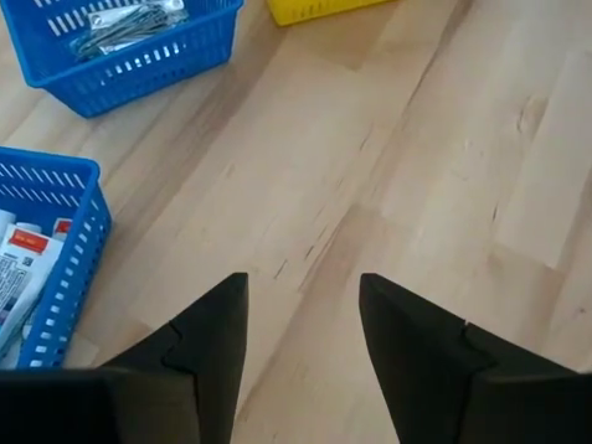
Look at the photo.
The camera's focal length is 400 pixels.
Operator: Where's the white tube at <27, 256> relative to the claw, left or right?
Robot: The answer is left.
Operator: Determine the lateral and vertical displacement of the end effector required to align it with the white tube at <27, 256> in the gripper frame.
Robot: Go 15.2cm left and 4.1cm down.
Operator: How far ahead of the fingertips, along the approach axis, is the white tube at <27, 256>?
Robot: 11.5cm ahead.
